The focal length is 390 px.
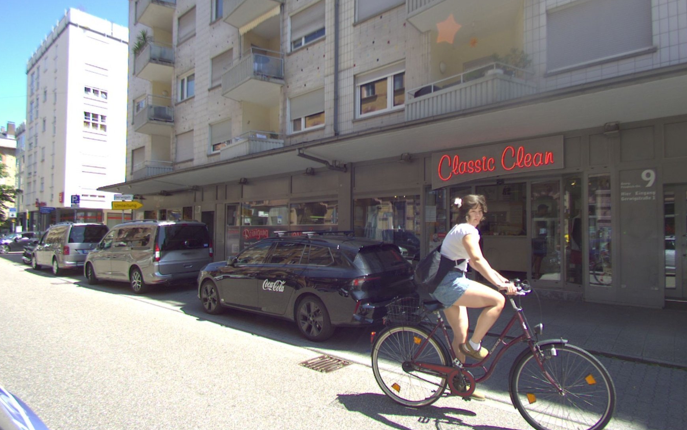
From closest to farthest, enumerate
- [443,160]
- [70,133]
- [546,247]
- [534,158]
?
[534,158] < [546,247] < [443,160] < [70,133]

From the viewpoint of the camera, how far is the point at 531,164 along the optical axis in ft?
27.8

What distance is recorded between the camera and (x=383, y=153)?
1064 centimetres

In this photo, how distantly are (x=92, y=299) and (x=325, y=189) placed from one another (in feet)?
22.6

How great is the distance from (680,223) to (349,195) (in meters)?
7.46

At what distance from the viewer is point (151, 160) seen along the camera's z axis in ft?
65.4

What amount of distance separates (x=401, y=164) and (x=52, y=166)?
117 ft

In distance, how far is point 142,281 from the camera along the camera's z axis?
9321mm

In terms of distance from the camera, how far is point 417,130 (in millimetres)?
8640

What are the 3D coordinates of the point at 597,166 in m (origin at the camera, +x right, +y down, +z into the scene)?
(4.97, -0.92, 7.83)

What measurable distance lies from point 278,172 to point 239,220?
3.99 meters

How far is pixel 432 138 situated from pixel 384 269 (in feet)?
15.7

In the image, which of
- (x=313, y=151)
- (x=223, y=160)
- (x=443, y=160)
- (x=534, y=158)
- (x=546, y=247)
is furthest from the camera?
(x=223, y=160)

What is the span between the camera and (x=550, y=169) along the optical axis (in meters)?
8.34

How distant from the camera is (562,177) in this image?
28.3 ft

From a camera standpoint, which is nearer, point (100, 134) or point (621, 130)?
point (621, 130)

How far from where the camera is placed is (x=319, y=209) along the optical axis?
2020 centimetres

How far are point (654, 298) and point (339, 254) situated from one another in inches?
235

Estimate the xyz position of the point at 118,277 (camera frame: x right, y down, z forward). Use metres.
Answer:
(-5.93, 1.59, 10.18)

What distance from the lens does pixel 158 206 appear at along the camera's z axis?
2019 cm

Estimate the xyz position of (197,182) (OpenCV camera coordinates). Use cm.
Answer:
(-628, -133, 1674)

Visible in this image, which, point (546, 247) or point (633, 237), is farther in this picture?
point (546, 247)

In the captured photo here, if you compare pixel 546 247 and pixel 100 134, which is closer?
pixel 546 247
